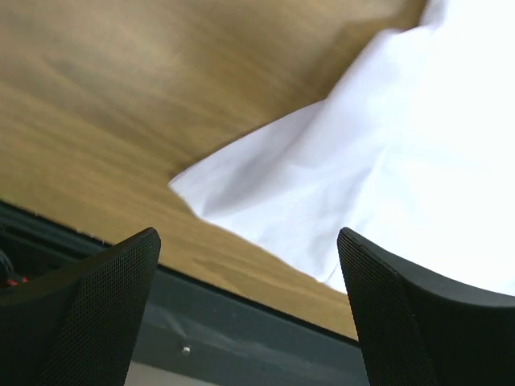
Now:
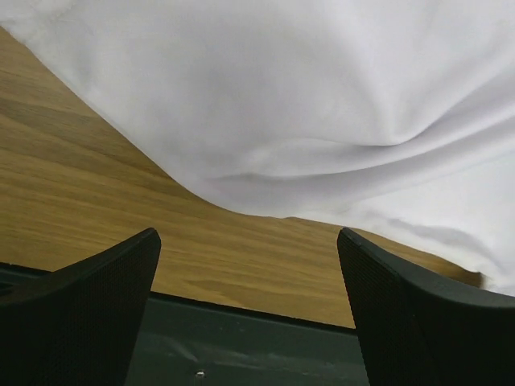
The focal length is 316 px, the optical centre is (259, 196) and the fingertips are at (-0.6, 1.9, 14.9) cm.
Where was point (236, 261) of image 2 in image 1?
[244, 250]
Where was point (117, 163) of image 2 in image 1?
[153, 137]
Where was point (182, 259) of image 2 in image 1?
[193, 238]
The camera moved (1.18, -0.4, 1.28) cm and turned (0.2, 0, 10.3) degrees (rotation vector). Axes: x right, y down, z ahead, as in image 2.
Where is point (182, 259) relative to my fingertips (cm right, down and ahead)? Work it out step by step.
Match in image 1: (193, 238)
Lens distortion: small
Without the rotation = (193, 238) rotated by (-0.2, 0, -10.3) degrees = (202, 250)
Shift in x = 202 − 182 = 20 px
Pixels from centre = 202 − 259 = -57 px
Depth = (focal length × move right − pixels from centre × move ahead) ÷ shift = (316 × 1.18 − (-57) × 1.28) ÷ 20 = (372.88 − (-72.96)) ÷ 20 = 445.84 ÷ 20 = 22.3 cm
Right of the camera = (x − centre x) × depth ÷ focal length = (182 − 259) × 22.3 ÷ 316 = -5.4 cm
Down from the camera = (y − centre y) × depth ÷ focal length = (259 − 196) × 22.3 ÷ 316 = 4.4 cm
From the fingertips = (right, down, depth) − fingertips = (-5.4, 4.4, 22.3) − (-0.6, 1.9, 14.9) = (-4.8, 2.5, 7.4) cm
Between the fingers? no
